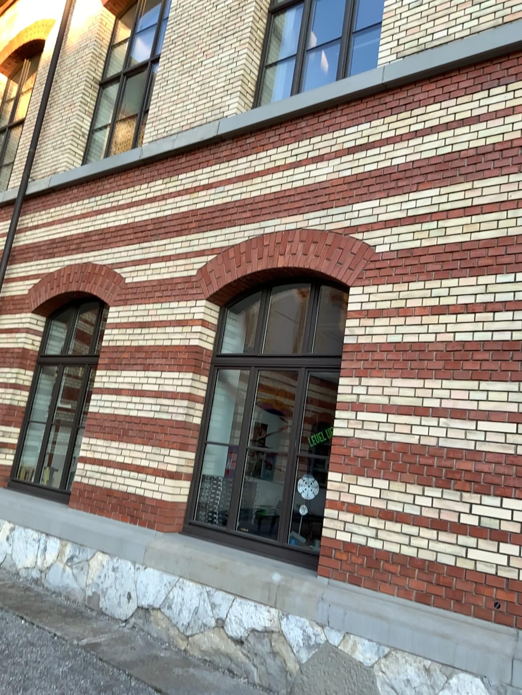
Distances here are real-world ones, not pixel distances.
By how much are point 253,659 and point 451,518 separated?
190 cm

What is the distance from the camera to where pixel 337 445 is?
460 cm

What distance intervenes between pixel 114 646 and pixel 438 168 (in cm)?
463

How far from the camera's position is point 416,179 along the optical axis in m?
4.79

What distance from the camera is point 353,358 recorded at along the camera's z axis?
470 cm

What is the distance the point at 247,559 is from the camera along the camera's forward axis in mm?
4801

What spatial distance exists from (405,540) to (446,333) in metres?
1.51

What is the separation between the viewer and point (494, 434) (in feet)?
12.7

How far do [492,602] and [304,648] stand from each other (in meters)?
1.40

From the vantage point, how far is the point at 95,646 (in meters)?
4.56

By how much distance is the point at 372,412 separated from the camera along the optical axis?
448 cm

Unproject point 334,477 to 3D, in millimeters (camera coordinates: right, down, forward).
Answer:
(581, 1078, 4516)

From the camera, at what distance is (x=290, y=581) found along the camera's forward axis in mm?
4453

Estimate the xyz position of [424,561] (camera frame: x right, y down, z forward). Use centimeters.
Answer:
(112, 152, 395)

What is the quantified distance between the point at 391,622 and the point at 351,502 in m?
0.86

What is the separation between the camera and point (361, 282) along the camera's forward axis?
484 centimetres

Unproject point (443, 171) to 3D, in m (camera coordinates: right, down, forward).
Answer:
(1.47, -1.36, 4.65)
